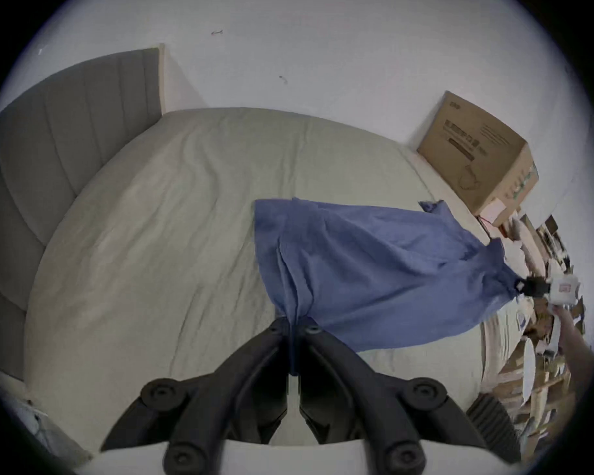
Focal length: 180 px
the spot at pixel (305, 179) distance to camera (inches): 15.8
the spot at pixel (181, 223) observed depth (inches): 10.3
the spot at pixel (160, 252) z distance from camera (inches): 8.8
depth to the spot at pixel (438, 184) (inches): 27.3
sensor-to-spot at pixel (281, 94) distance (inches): 28.0
